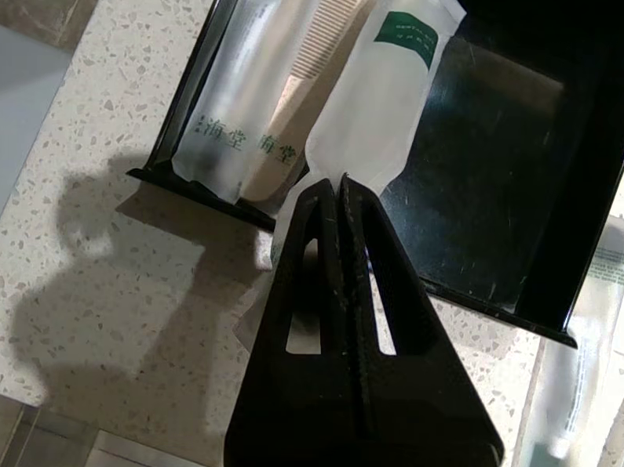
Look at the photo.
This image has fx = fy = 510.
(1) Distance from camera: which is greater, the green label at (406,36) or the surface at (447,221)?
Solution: The surface at (447,221)
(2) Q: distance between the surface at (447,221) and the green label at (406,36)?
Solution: Approx. 11.2 cm
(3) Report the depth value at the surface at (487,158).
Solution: Approx. 27.1 cm
